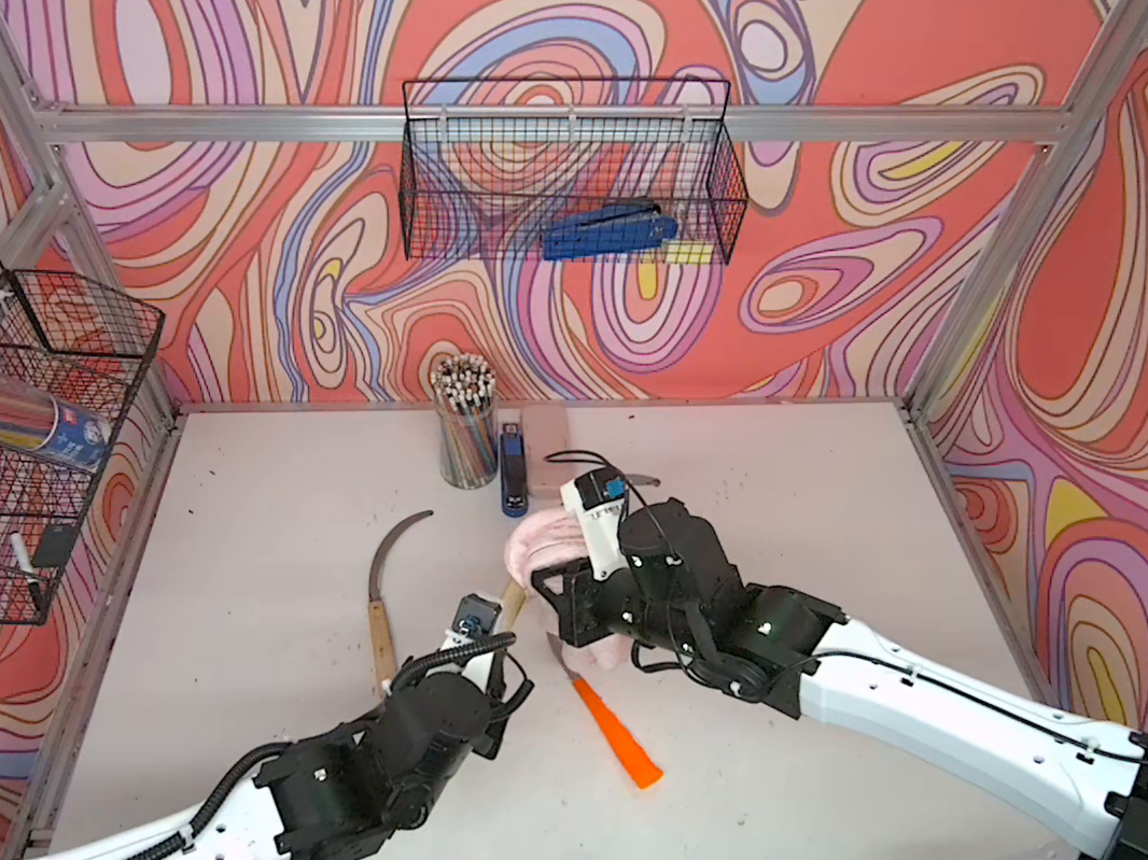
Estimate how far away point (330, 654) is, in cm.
97.3
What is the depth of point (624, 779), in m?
0.862
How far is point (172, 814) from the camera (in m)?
0.509
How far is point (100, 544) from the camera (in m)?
1.081
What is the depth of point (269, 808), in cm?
52.6
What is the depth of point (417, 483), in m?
1.123
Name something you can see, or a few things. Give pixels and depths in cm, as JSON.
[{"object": "cup of coloured pencils", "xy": [467, 439], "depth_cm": 105.1}, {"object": "blue stapler", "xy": [513, 445], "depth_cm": 114.0}, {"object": "blue cap pencil tube", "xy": [46, 421], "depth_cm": 74.2}]
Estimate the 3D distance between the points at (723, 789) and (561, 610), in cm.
32.5
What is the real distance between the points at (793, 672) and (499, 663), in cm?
27.8
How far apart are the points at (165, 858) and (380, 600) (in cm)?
53.2
